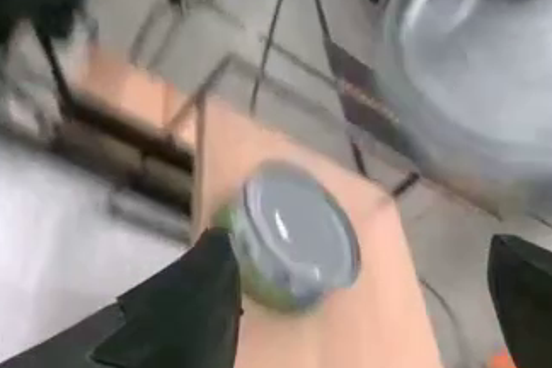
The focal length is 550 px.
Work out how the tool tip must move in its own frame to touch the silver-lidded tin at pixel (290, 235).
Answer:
left: 2.8cm; down: 7.9cm; forward: 15.4cm
